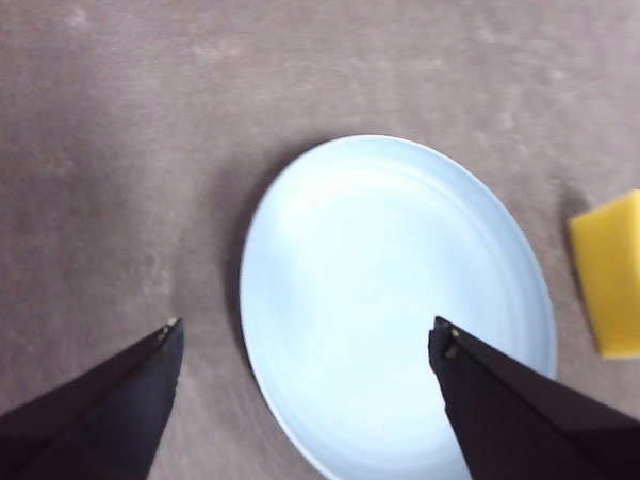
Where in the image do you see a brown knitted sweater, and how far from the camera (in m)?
Not visible
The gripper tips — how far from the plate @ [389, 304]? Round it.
0.17 meters
